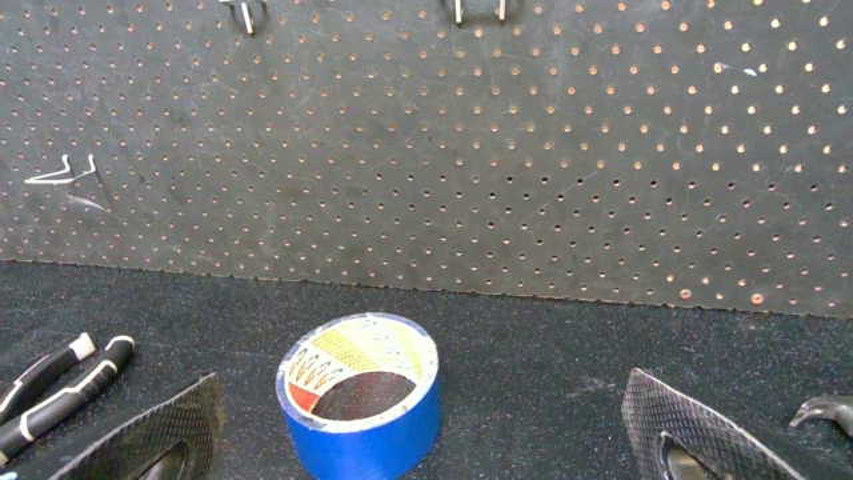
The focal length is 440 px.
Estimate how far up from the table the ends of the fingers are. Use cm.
About 15.8 cm.
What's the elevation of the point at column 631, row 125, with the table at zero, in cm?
About 14.5 cm.
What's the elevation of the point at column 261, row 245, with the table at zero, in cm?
About 3.6 cm.
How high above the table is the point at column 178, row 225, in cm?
About 5.2 cm.
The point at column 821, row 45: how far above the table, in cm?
About 19.2 cm.
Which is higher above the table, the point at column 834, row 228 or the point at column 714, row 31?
The point at column 714, row 31.
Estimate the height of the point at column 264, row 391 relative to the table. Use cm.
About 0.0 cm.
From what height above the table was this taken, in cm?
About 23.5 cm.
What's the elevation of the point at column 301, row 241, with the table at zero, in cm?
About 4.2 cm.
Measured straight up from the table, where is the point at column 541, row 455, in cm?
About 0.0 cm.
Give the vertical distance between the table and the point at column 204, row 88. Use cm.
About 17.2 cm.
